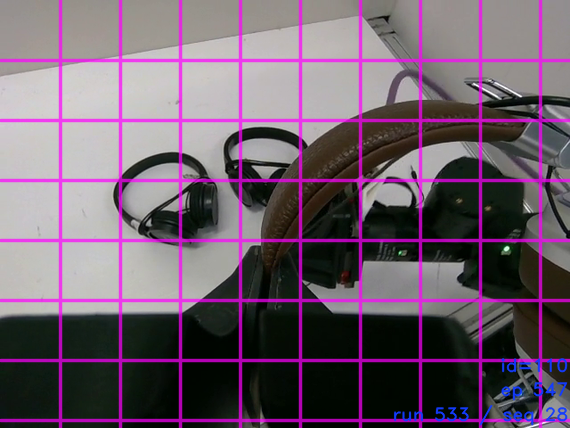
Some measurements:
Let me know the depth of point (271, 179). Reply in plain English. The photo places point (271, 179) at a depth of 0.549 m.
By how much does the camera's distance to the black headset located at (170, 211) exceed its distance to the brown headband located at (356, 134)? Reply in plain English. The black headset located at (170, 211) is more remote from the camera than the brown headband located at (356, 134) by 0.387 m.
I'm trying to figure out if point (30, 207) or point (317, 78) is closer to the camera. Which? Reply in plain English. Out of point (30, 207) and point (317, 78), closest to the camera is point (30, 207).
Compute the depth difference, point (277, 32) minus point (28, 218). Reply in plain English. Behind point (28, 218), at a greater camera distance, sits point (277, 32), by 0.275 m.
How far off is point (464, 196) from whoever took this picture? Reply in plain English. From the look of it, point (464, 196) is 0.278 m from the camera.
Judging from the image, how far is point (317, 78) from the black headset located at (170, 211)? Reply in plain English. From point (317, 78) to the black headset located at (170, 211) it is 0.449 m.
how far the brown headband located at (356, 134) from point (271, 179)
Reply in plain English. The vector from the brown headband located at (356, 134) to point (271, 179) has a length of 0.445 m.
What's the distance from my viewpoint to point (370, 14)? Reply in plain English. In camera coordinates, point (370, 14) has a depth of 0.890 m.
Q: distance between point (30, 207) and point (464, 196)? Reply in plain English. Measured in 3D, the distance from point (30, 207) to point (464, 196) is 0.579 m.
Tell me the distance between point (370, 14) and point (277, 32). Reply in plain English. The straight-line distance between point (370, 14) and point (277, 32) is 0.276 m.
